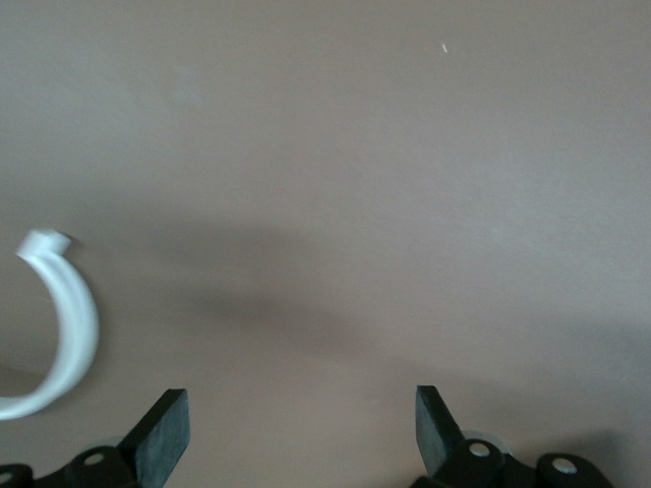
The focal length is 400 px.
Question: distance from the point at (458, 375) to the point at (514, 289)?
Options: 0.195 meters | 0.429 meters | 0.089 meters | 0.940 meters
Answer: 0.089 meters

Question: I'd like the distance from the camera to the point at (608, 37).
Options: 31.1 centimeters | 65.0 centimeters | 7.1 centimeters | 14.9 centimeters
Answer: 31.1 centimeters

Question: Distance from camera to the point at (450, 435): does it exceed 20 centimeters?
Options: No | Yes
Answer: No

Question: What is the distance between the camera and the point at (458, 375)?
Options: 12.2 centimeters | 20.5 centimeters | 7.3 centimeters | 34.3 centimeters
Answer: 34.3 centimeters

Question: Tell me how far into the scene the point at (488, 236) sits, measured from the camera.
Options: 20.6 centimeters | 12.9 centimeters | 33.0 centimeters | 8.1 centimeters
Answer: 33.0 centimeters

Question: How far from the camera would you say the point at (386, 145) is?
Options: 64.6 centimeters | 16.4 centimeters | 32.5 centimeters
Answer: 32.5 centimeters

